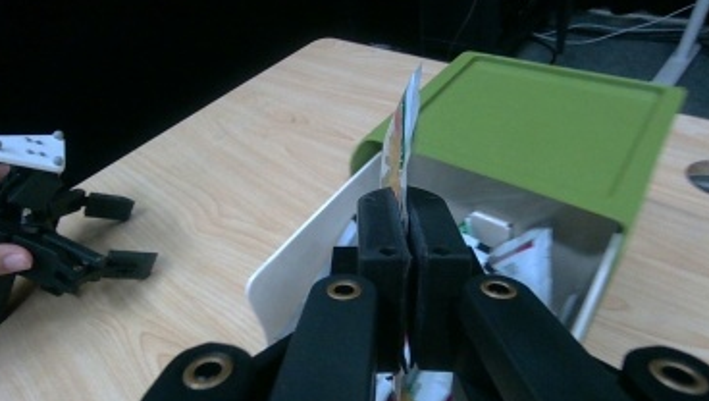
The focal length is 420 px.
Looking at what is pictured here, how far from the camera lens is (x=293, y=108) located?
1.757 feet

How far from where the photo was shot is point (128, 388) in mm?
292

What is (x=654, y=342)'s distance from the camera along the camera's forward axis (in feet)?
0.856

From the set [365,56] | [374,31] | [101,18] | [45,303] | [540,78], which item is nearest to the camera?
[540,78]

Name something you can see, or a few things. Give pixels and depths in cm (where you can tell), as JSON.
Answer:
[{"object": "green lid", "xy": [548, 132], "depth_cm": 23.0}, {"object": "thin flat packet", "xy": [401, 132]}]

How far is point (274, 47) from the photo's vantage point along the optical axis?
47.46 inches

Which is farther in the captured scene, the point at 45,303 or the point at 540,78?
the point at 45,303

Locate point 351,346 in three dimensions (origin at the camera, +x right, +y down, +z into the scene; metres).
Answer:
(0.000, 0.021, 0.060)

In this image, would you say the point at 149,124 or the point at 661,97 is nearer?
the point at 661,97

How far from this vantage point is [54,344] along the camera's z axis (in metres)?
0.328

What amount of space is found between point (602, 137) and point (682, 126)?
263 millimetres

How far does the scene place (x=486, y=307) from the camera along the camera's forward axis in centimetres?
6.8

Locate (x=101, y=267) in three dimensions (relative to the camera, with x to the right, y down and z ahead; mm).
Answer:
(-196, 52, 322)

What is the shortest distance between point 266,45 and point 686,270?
3.671 feet

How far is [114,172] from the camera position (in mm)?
492

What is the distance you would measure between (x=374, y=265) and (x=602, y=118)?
21.3 centimetres

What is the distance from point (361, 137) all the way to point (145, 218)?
240 mm

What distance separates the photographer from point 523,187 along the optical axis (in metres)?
0.194
